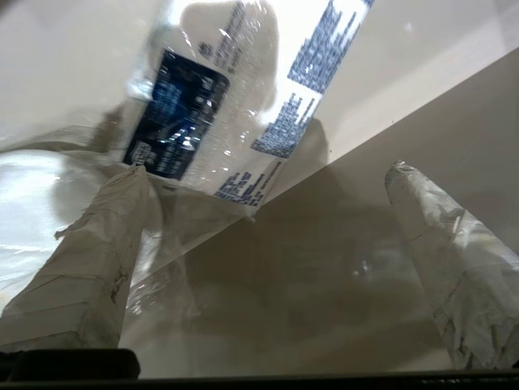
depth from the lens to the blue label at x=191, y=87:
19.1 centimetres.
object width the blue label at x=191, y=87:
3.5 centimetres.
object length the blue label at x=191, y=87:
6.7 centimetres.
